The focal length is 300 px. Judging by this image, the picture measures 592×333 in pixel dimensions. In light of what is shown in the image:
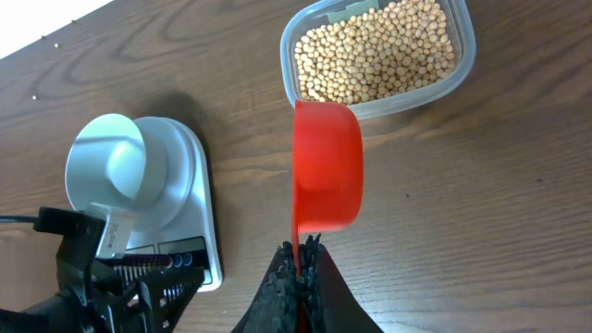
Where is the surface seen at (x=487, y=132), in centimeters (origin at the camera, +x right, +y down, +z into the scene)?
(18.4, -3.1, 28.2)

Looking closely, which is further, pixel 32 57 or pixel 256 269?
pixel 32 57

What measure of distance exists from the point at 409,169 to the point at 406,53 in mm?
111

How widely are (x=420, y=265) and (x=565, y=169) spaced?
15.0 centimetres

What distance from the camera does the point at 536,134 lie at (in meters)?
0.269

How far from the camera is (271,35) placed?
377 millimetres

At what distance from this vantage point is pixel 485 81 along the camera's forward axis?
28.9 cm

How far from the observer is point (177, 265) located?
13.88 inches

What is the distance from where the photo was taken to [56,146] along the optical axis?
481 millimetres

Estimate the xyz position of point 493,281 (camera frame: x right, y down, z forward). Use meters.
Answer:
(0.177, 0.103, 0.263)

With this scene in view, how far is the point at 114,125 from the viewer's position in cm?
33.3

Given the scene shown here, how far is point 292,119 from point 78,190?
260 millimetres

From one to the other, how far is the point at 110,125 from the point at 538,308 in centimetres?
45.1

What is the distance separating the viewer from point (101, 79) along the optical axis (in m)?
0.470

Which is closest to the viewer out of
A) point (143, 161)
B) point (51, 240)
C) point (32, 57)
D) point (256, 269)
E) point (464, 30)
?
point (464, 30)

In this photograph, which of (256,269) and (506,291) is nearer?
(506,291)

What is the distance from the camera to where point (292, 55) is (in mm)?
289

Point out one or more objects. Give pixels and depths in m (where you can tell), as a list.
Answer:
- white scale (205,212): 0.345 m
- tan beans (375,50): 0.277 m
- red scoop (326,166)
- pale bowl (128,165): 0.367 m
